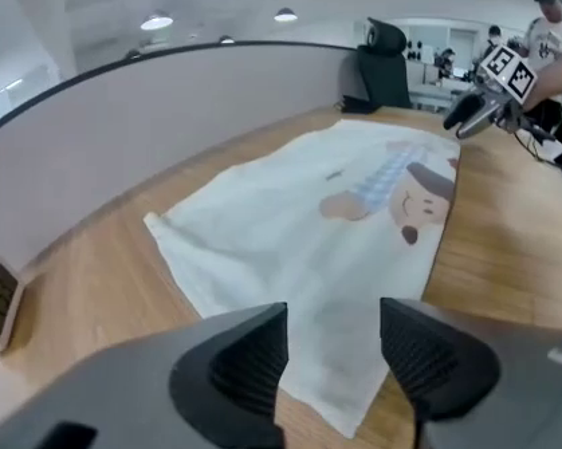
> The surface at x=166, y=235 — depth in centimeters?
25.2
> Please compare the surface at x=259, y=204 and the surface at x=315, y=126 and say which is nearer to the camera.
surface at x=259, y=204
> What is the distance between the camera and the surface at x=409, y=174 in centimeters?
21.8
